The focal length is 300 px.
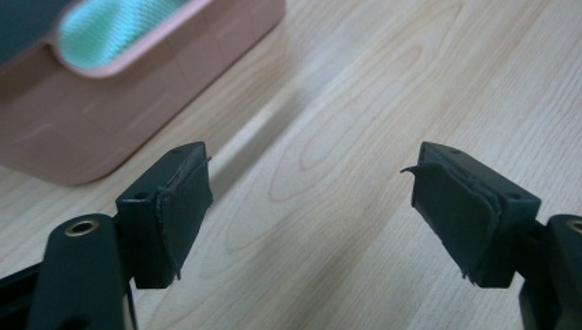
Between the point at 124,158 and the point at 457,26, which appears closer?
the point at 124,158

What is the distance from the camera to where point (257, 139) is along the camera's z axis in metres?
0.15

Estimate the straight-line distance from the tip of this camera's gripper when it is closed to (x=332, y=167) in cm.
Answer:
3.8

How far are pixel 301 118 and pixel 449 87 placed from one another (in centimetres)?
8.5

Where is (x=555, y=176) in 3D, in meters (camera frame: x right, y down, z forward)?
(0.128, 0.006, 0.143)

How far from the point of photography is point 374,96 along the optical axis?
0.537ft

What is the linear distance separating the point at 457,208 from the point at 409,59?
0.397ft

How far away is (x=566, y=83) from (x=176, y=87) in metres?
0.21

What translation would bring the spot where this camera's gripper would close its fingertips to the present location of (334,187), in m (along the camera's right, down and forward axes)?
(0.011, 0.009, 0.032)

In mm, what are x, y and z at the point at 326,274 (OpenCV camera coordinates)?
(15, 47, 128)

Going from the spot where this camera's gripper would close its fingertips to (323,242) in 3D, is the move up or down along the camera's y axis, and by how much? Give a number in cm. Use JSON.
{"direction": "down", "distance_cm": 3.3}

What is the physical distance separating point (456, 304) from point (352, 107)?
103 mm

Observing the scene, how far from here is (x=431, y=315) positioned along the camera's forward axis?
0.12 m

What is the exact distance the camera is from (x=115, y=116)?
0.414 feet

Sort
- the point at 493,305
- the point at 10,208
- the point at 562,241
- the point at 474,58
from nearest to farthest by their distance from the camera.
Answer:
the point at 562,241, the point at 493,305, the point at 10,208, the point at 474,58

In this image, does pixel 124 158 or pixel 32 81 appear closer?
pixel 32 81

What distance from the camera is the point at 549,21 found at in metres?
0.18

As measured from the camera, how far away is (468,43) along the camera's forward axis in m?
0.18

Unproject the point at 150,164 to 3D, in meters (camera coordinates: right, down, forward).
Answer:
(-0.071, 0.000, 0.150)

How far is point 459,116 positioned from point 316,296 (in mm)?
118

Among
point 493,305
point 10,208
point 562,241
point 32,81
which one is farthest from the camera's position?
point 10,208

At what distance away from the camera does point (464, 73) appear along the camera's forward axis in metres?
0.17

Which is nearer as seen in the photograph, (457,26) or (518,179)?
(518,179)

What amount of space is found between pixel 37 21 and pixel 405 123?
5.96 inches

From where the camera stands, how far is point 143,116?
0.456 feet

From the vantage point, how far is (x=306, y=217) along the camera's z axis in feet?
0.45

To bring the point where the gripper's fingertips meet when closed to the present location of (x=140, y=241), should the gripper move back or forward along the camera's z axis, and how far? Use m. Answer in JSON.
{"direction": "back", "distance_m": 0.042}
